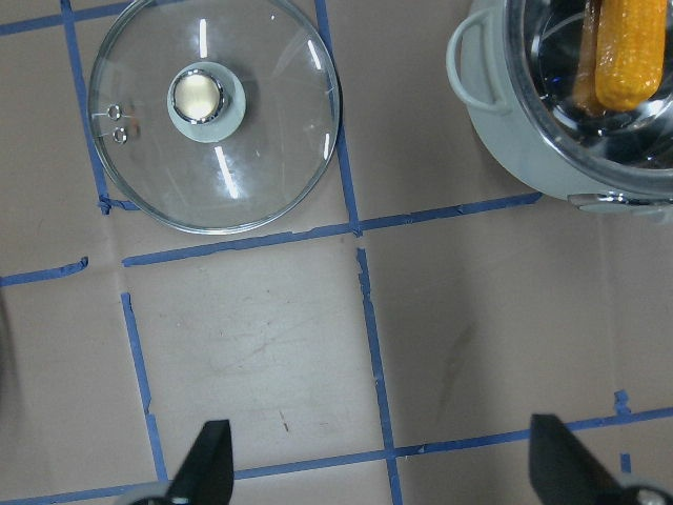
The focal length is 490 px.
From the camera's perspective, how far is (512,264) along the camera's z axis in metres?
0.483

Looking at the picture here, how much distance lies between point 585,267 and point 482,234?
4.25 inches

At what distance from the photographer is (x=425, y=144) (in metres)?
0.472

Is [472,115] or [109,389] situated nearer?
[472,115]

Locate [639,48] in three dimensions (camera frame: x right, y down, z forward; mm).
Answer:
(230, -156, 373)

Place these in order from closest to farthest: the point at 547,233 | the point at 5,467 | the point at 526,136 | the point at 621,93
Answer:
1. the point at 526,136
2. the point at 621,93
3. the point at 547,233
4. the point at 5,467

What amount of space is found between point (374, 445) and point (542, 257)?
257 mm

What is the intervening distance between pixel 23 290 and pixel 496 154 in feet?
1.582

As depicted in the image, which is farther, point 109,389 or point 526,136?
point 109,389

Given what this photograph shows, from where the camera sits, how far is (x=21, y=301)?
0.495m

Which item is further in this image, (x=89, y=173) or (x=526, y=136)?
(x=89, y=173)

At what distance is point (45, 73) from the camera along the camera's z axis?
47.0 centimetres

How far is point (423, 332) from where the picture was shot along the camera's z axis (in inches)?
19.39

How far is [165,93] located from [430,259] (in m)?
0.305

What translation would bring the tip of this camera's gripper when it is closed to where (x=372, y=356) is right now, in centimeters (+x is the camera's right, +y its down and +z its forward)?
(2.0, 4.8, 33.6)

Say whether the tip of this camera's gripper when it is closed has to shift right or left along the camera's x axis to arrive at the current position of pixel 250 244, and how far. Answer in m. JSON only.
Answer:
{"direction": "left", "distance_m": 0.102}

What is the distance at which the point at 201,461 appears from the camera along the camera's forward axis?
0.121 m

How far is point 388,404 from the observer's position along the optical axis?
50.2 cm

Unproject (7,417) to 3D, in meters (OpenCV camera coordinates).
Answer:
(-0.351, 0.174, 0.509)

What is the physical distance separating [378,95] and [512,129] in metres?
0.149

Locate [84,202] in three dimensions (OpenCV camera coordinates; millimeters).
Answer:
(-255, -49, 483)

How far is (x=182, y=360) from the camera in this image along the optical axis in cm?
50.0

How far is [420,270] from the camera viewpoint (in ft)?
1.593

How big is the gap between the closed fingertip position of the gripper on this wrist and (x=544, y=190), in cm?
32.6

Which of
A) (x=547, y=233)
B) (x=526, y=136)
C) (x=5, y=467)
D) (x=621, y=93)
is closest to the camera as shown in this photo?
(x=526, y=136)

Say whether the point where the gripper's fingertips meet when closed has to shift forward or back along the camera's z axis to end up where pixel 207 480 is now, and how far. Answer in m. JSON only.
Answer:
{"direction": "back", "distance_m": 0.040}

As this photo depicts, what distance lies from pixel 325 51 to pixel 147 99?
0.178 metres
